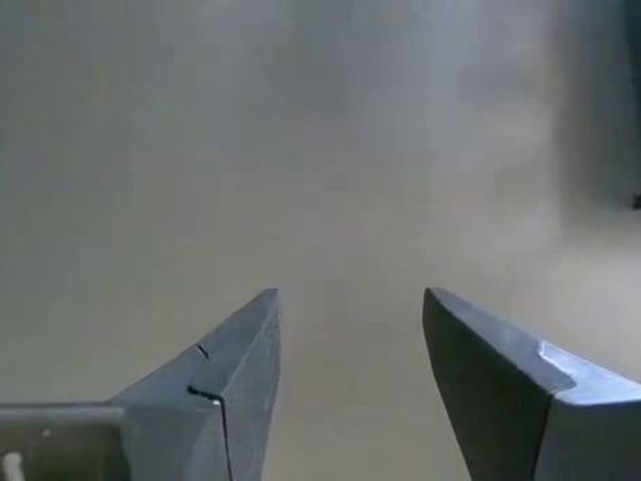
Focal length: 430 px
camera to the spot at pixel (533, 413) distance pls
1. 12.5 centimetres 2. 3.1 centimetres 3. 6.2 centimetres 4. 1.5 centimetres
3
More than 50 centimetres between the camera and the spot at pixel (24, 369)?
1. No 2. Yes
1
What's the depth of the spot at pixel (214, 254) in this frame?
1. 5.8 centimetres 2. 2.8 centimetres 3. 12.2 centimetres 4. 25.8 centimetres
4
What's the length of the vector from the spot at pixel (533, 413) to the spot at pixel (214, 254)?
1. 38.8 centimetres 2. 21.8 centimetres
2
